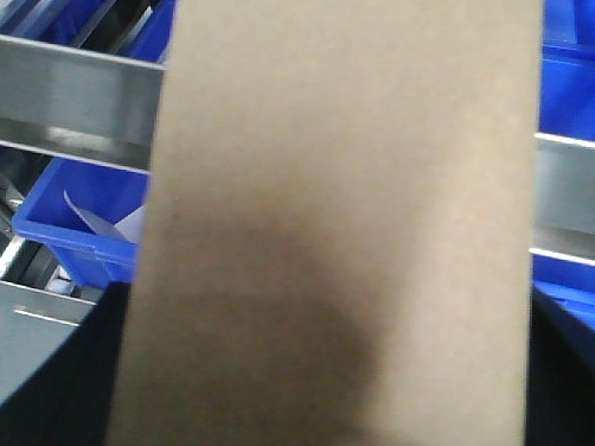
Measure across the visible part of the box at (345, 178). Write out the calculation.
Physical size ≈ 5.4 cm
Opposite edges: (151, 170), (534, 186)
Size in the image = √((534 − 151)² + (186 − 170)²) = 383 px
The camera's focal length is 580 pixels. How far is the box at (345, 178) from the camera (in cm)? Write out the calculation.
Depth = focal length × physical size ÷ size in the image = 580 × 5.4 ÷ 383 = 8.2 cm
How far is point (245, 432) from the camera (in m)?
0.078
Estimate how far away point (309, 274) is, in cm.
8.0
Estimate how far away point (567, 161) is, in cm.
30.4
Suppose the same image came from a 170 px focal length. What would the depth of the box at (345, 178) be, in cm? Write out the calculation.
Depth = focal length × physical size ÷ size in the image = 170 × 5.4 ÷ 383 = 2.4 cm
